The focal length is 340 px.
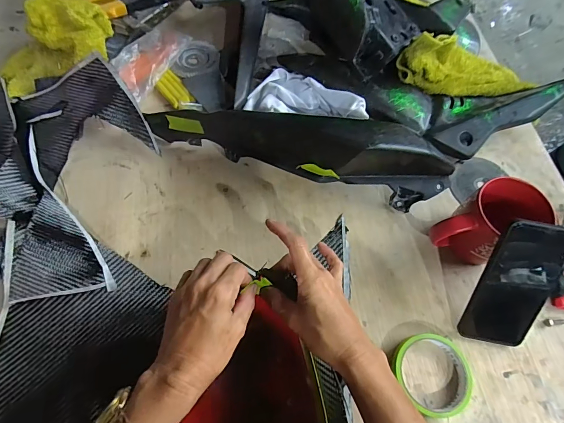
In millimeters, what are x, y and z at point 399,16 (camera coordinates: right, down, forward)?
(190, -314, 548)

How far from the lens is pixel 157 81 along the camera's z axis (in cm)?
56.5

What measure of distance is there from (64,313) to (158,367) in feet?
0.670

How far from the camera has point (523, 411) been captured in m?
0.405

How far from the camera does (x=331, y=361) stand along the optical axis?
321 mm

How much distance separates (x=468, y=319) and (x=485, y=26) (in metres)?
1.345

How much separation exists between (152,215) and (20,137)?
0.236m

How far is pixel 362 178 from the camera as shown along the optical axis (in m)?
0.472

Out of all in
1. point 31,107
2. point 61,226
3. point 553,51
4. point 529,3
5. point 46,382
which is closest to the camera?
point 46,382

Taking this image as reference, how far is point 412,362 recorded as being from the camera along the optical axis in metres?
0.422

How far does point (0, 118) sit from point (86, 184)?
0.170 m

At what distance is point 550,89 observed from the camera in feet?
1.766

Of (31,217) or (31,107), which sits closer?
(31,217)

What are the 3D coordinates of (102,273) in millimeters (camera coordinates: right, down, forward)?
(-235, 81, 439)

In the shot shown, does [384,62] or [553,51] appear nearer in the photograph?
[384,62]

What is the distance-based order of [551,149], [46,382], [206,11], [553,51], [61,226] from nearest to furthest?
[46,382], [61,226], [206,11], [551,149], [553,51]

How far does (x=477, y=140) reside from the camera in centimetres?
54.0

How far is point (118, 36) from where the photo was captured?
61.2 centimetres

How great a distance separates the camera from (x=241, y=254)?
1.546ft

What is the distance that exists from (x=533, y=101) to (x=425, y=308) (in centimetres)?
37.4

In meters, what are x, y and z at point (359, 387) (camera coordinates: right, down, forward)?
(0.069, 0.158, 0.305)

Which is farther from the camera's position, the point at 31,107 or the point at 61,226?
the point at 31,107

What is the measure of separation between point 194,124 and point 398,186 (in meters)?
0.306
